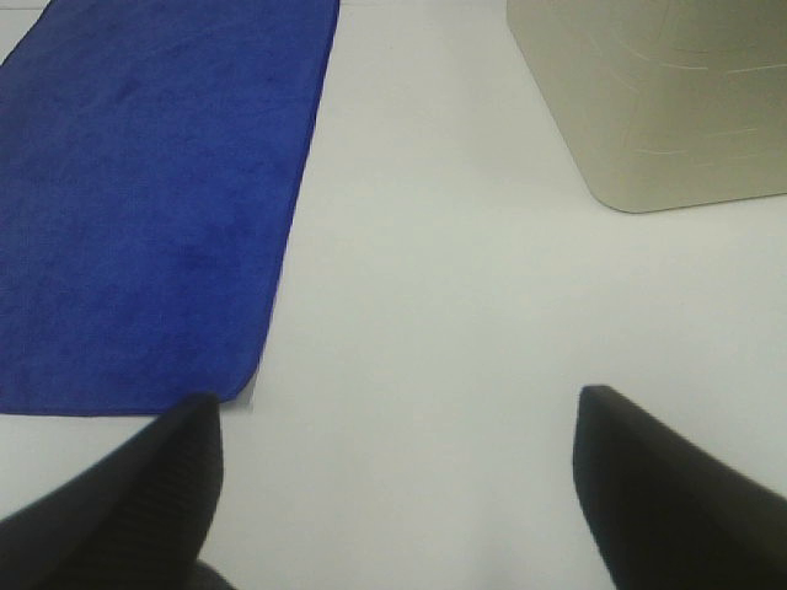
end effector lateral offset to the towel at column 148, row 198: Left by 134 mm
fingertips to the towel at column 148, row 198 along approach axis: 245 mm
